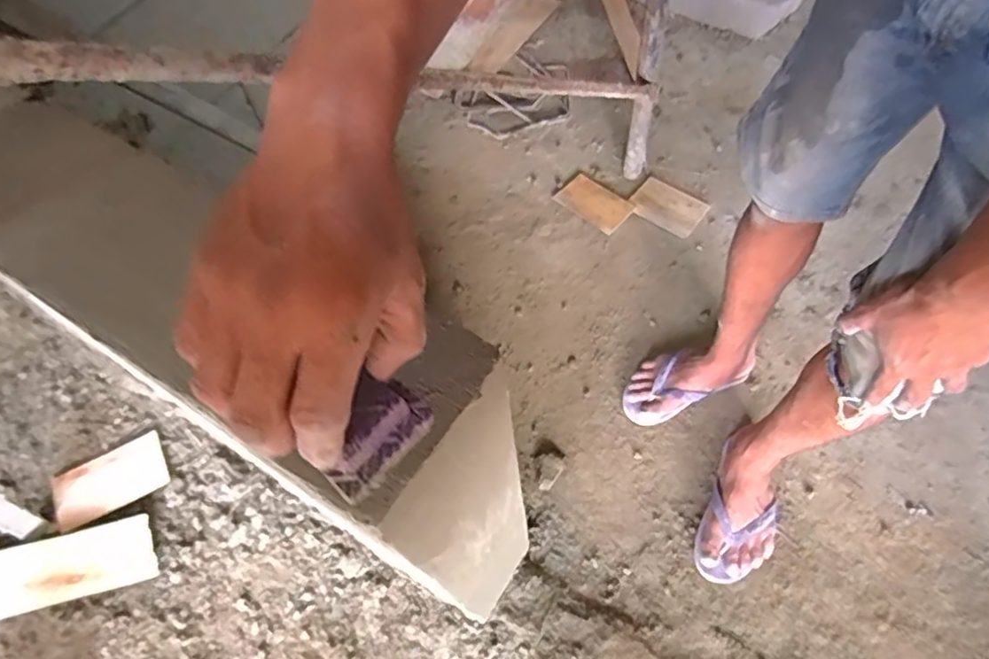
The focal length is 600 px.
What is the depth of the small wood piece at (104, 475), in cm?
103.1
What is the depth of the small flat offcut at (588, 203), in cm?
134.0
